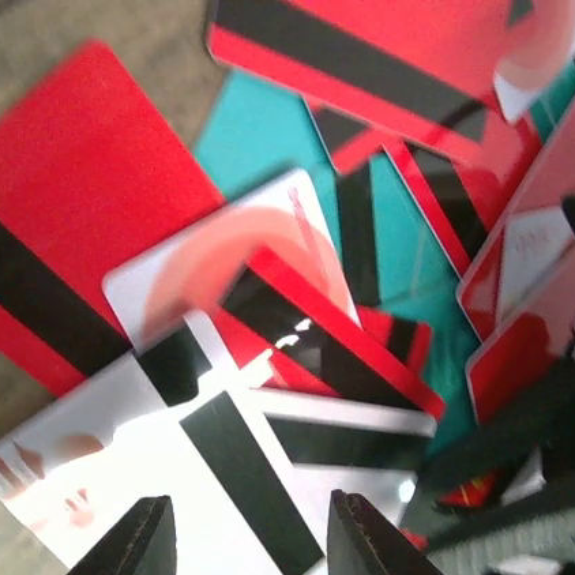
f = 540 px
Seen from the gripper's frame, the fingertips reach the white card near (109, 446) by moving 30 mm to the left, 3 mm up and 19 mm forward.
